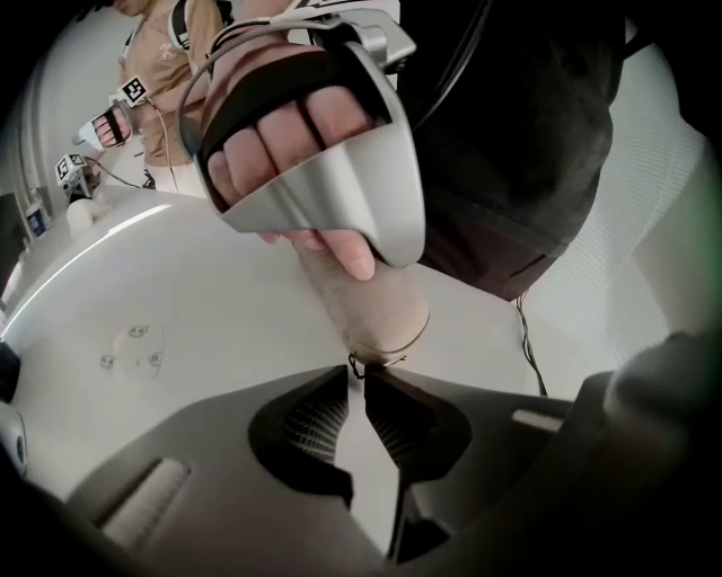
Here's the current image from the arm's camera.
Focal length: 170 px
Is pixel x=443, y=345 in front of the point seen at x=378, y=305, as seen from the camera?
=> no
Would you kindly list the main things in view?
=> Gripper jaws, white table, beige cylinder, strapped hand devices, two people, black-and-white markers, cables
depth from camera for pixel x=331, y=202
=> Its depth is about 3.1 in.
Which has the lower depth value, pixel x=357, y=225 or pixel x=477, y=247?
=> Should be pixel x=357, y=225.
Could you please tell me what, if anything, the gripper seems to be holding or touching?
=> Possibly a thin, dark, cord-like piece at its tips
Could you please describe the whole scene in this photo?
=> A wide-angle view looks past dark gripper jaws over a white table, where a hand strapped into a grey handheld device is near a beige cylindrical object. Someone in dark clothing is close by on the right, and another person in a tan top stands in the background on the left, wearing a similar hand device.
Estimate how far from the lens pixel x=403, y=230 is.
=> Around 3.7 in.
